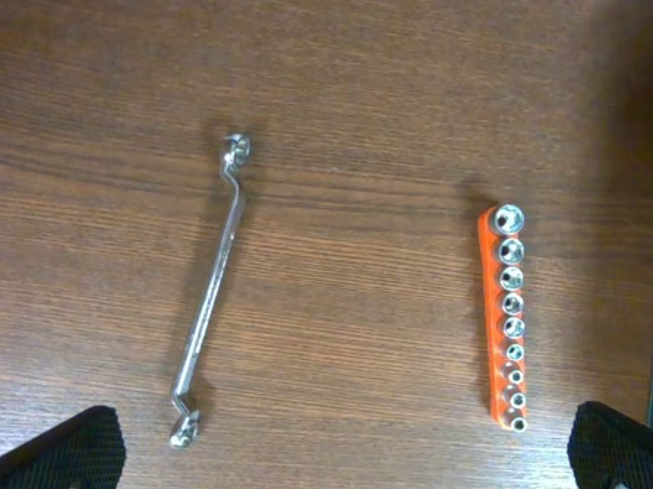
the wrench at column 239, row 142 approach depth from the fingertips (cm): 17.7
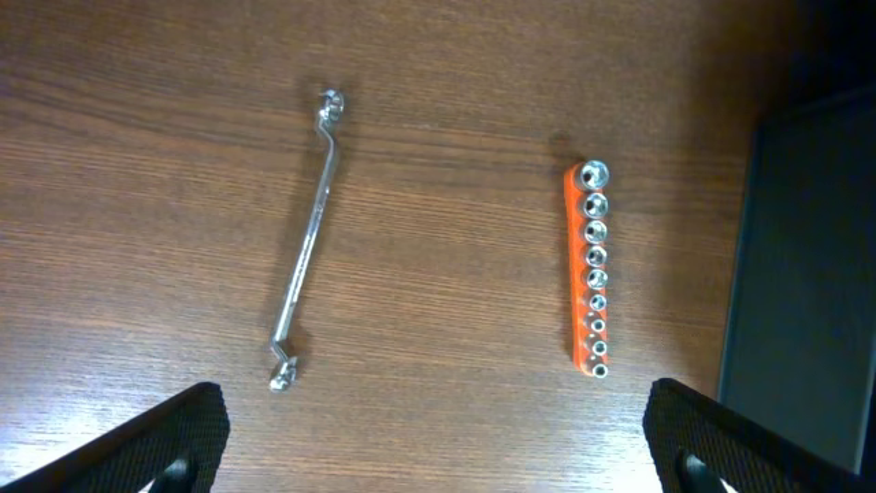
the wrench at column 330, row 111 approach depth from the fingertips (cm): 17.4
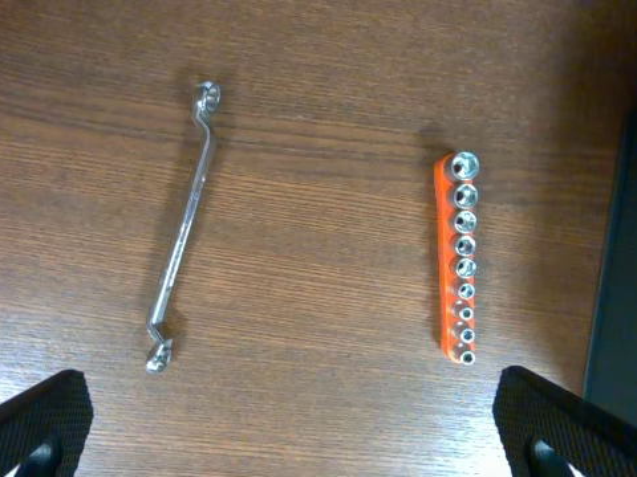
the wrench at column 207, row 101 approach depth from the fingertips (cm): 17.5
